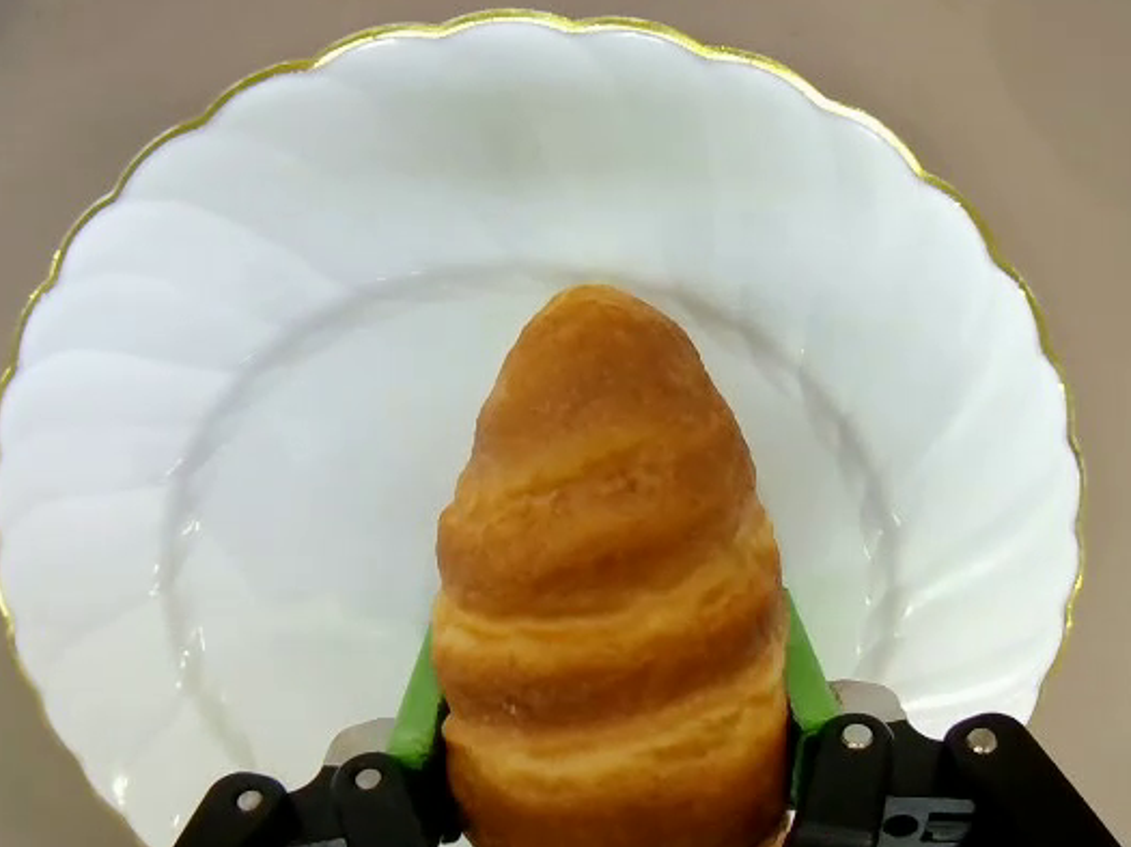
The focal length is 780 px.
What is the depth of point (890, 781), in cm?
8.8
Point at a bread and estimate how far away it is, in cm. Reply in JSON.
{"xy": [615, 617], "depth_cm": 9.9}
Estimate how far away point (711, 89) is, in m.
0.107
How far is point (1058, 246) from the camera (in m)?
0.127
